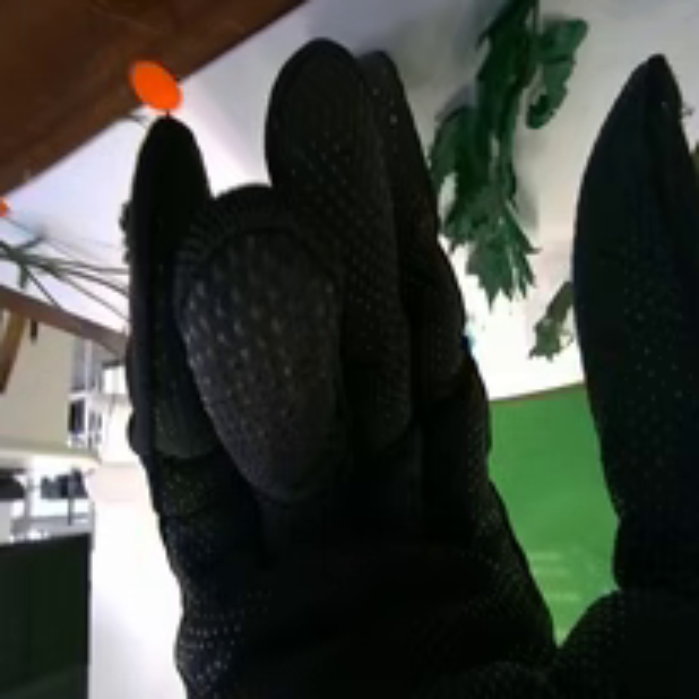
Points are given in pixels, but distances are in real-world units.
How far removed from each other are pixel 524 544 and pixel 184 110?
4.343 feet

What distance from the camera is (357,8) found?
0.328 ft

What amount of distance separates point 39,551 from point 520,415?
129.2cm

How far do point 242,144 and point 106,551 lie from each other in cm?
378.6

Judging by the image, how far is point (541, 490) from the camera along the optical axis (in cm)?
121.4

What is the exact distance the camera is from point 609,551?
1125 mm

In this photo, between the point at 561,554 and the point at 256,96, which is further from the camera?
the point at 561,554

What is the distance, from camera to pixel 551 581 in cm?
117.9

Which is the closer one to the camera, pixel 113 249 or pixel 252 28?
pixel 252 28

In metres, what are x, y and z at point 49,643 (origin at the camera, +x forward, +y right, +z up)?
(0.770, -0.598, -0.329)

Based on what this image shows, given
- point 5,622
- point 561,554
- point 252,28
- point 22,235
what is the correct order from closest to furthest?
point 252,28
point 22,235
point 5,622
point 561,554

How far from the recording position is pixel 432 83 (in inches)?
4.62

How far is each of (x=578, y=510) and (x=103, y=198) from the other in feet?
4.373

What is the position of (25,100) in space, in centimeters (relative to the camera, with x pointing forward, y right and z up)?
(11.8, -10.0, 4.3)

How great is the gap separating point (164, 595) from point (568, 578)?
2855 mm

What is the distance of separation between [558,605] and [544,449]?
269 mm

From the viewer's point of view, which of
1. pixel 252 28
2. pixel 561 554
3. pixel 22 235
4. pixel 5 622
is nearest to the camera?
pixel 252 28

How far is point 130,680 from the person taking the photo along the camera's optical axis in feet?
9.772

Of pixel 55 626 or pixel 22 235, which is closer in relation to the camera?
pixel 22 235

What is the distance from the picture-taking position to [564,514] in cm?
118.1

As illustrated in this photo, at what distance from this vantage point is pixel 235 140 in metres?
0.132

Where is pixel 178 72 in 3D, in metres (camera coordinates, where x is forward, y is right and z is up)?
(0.112, -0.050, 0.046)

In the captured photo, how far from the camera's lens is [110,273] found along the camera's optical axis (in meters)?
0.196
